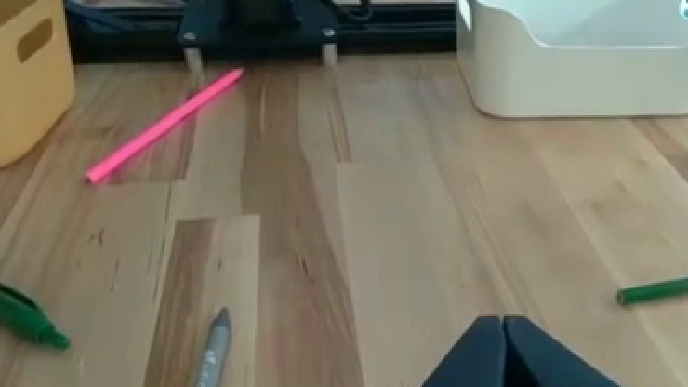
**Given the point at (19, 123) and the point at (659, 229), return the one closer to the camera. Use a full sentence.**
Looking at the point at (19, 123) and the point at (659, 229), what sits nearer the lens is the point at (659, 229).

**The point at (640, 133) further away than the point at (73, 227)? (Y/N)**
Y

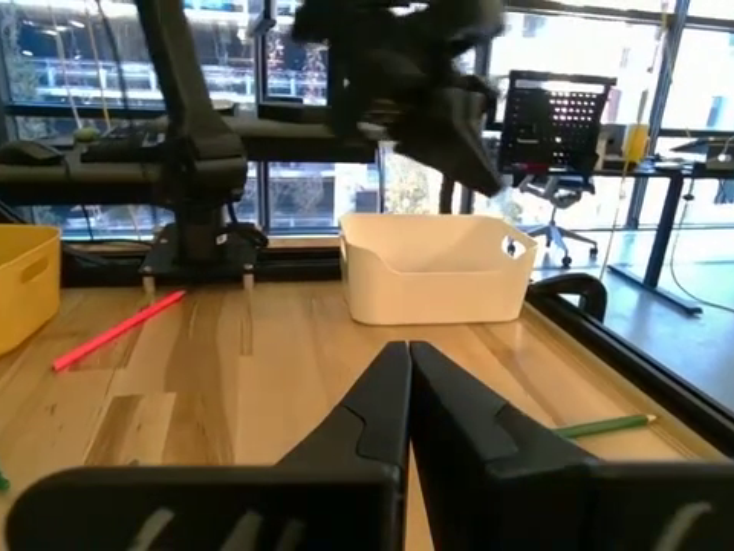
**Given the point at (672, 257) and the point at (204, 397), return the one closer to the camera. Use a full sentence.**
Looking at the point at (672, 257) and the point at (204, 397), what sits nearer the lens is the point at (204, 397).

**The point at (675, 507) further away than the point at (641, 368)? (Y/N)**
N

